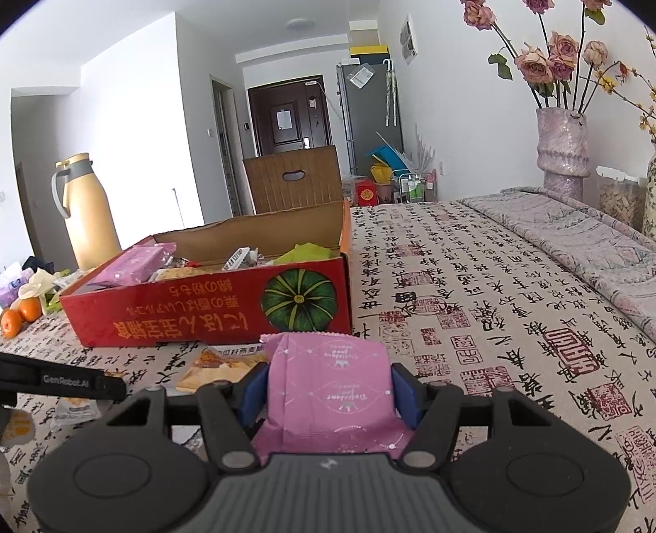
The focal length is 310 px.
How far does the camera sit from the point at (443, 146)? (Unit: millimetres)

1680 millimeters.

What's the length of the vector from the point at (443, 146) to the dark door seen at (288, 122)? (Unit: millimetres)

3323 millimeters.

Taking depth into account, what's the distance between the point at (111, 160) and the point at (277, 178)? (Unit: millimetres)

2487 millimeters.

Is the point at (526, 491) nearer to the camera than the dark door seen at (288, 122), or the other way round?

The point at (526, 491).

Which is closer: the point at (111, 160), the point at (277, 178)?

The point at (277, 178).

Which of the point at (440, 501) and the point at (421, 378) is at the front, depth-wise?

The point at (440, 501).

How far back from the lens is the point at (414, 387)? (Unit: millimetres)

97 millimeters.

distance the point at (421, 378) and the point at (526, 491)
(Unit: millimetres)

153 millimeters.

